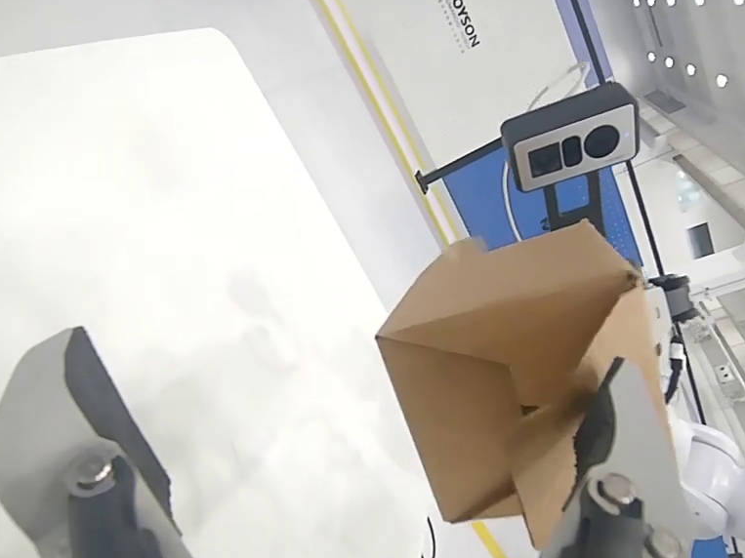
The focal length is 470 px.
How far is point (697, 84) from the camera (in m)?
5.81
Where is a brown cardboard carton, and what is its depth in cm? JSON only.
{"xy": [500, 344], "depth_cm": 14.7}
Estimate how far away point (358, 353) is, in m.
0.56
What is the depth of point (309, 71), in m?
2.16
